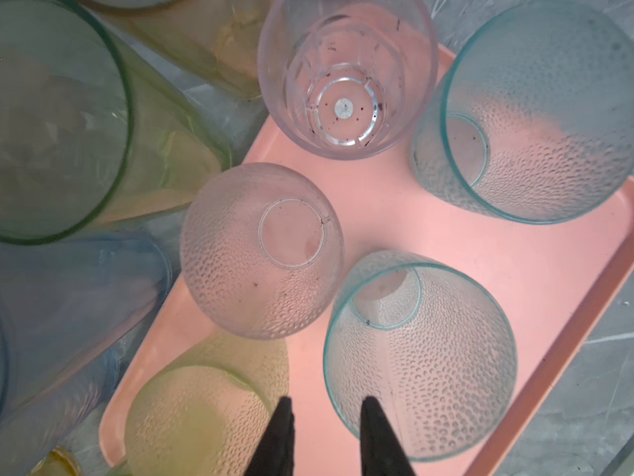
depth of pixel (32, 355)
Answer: 13.4 cm
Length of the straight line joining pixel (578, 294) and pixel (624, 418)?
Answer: 10.0 cm
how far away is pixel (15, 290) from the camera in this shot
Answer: 13.2 cm
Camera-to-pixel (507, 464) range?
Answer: 26.0 cm
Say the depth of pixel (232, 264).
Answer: 15.7 cm
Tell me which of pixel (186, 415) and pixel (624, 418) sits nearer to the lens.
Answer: pixel (186, 415)
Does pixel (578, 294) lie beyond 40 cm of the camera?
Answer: no
